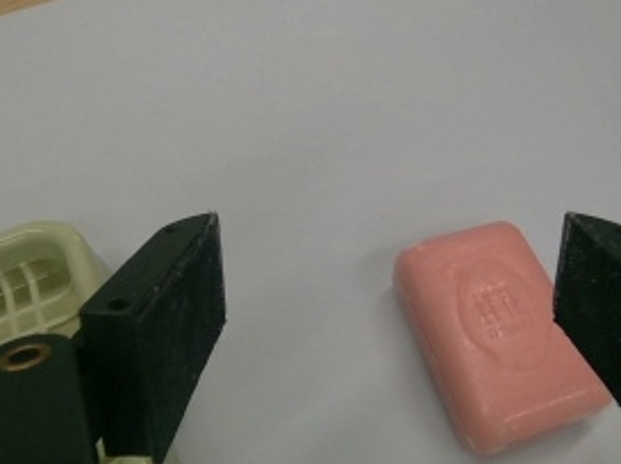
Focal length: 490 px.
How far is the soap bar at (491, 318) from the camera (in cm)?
16.4
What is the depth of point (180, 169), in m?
0.24
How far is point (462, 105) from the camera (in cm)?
27.4
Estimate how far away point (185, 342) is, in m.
0.08
